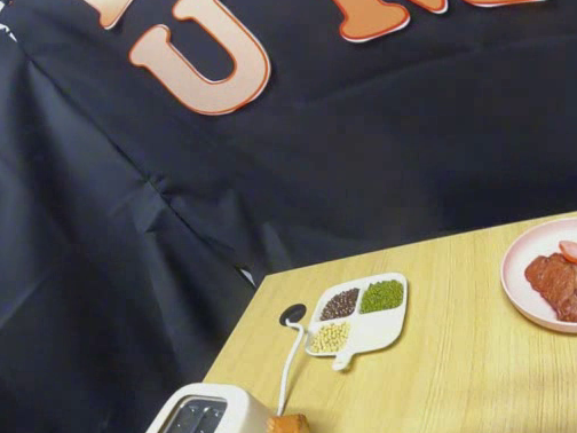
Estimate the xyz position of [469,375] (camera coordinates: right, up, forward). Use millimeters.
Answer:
(208, -192, 351)

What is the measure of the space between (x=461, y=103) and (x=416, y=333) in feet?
1.410

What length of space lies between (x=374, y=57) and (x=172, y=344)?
0.932 metres

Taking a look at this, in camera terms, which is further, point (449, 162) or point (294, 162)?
point (294, 162)

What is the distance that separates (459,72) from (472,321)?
43.9 cm

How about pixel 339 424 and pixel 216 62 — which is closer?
pixel 339 424

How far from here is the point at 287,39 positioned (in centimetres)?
62.6

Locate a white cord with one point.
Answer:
(287, 364)

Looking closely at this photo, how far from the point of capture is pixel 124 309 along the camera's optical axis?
0.882m

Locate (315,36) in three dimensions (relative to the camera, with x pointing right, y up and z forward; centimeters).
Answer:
(4.7, 37.7, 59.9)

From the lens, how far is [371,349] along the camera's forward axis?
18.62 inches

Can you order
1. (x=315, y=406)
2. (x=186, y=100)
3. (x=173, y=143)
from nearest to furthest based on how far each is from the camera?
1. (x=315, y=406)
2. (x=186, y=100)
3. (x=173, y=143)

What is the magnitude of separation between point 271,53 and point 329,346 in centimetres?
60.2

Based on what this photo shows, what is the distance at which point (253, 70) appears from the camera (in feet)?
2.304

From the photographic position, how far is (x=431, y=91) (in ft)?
1.874

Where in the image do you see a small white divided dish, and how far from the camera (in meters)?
(360,314), 0.535 meters

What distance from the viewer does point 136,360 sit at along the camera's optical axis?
0.847 m

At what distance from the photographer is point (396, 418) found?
0.346 meters

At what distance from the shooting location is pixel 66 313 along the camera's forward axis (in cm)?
77.6
